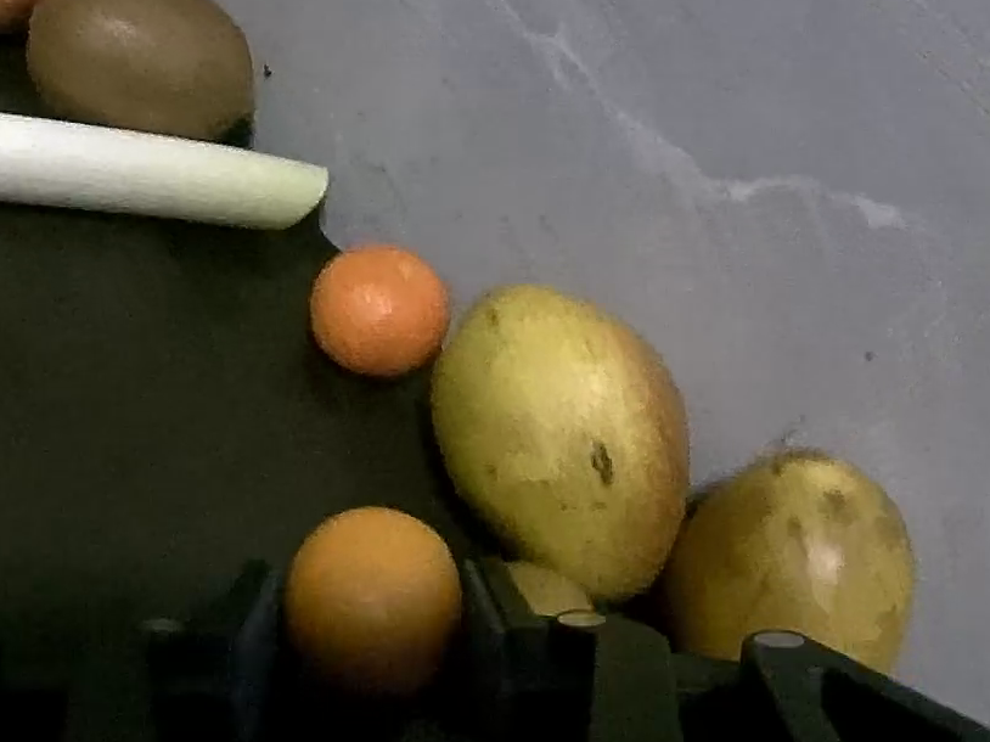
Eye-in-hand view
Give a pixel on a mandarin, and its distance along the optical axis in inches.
[378, 308], 8.1in
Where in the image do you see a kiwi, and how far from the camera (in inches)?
[139, 49], 8.4in
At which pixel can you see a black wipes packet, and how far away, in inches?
The camera can't see the black wipes packet from here.
